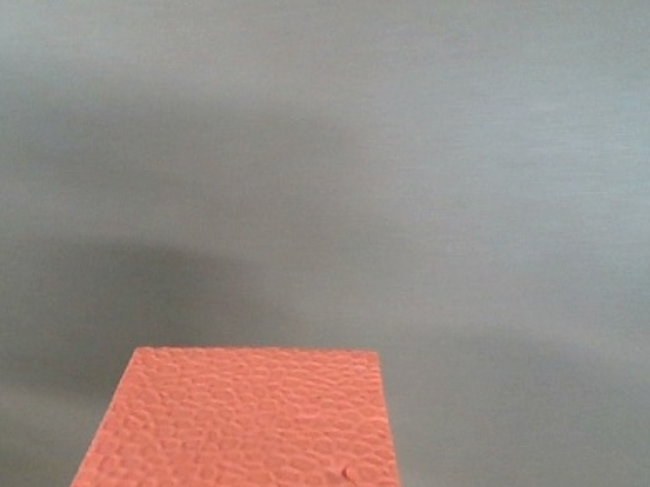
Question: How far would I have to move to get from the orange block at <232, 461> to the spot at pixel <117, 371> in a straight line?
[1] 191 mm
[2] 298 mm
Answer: [1] 191 mm

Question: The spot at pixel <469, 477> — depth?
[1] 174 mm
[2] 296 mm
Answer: [2] 296 mm

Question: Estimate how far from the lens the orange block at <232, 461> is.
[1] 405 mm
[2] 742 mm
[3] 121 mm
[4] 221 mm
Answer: [3] 121 mm

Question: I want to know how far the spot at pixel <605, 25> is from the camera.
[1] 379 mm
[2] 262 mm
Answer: [2] 262 mm

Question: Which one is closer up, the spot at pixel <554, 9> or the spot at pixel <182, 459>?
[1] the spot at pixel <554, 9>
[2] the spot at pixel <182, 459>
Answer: [2] the spot at pixel <182, 459>

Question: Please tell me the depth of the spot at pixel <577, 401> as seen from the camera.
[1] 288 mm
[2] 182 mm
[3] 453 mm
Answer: [1] 288 mm

